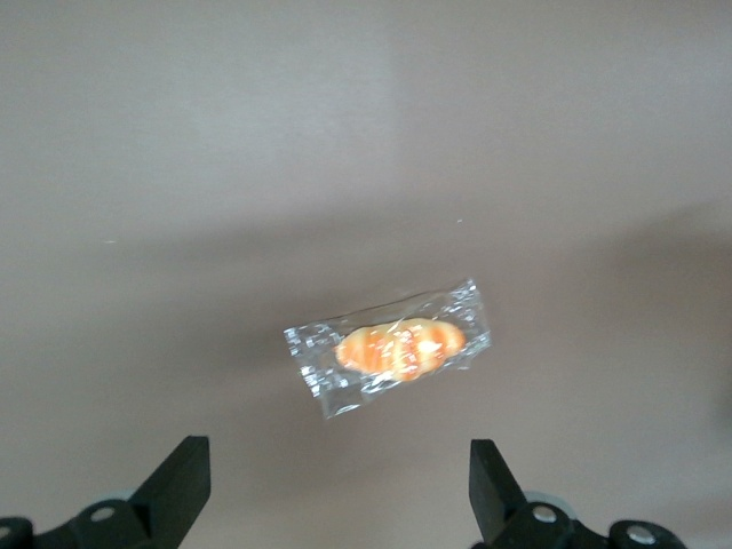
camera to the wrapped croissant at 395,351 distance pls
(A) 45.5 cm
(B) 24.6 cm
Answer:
A
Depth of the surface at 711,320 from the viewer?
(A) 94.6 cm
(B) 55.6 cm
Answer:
B
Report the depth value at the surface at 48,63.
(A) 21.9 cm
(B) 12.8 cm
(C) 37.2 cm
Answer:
C
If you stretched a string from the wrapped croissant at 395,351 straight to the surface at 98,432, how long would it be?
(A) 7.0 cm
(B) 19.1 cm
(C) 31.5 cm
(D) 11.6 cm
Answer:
C
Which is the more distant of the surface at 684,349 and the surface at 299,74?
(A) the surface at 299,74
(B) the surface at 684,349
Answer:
B
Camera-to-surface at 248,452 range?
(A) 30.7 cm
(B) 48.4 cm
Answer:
B
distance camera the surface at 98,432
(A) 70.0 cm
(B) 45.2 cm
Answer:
B
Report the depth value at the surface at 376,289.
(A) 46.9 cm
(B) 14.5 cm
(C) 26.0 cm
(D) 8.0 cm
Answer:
A
